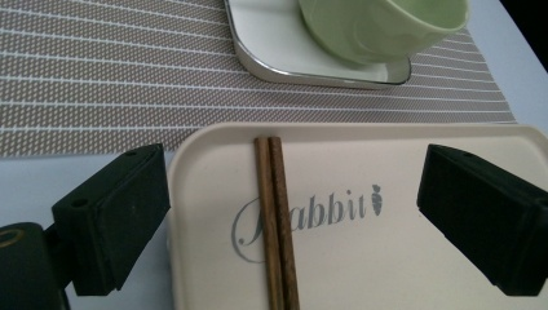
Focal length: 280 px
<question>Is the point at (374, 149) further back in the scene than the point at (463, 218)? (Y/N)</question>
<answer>Y</answer>
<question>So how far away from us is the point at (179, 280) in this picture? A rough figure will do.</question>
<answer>11 centimeters</answer>
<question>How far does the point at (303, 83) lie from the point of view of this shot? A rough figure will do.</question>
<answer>18 centimeters</answer>
